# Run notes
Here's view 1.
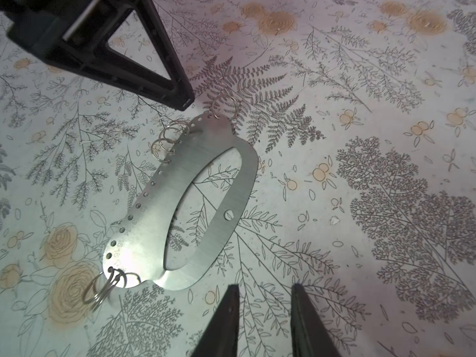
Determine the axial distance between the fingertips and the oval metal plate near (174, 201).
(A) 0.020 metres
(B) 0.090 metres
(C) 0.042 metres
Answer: B
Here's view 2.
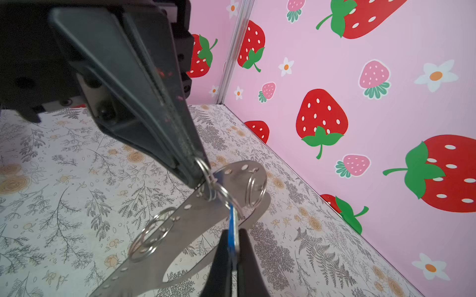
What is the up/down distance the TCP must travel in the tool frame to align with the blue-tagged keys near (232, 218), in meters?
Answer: 0.016 metres up
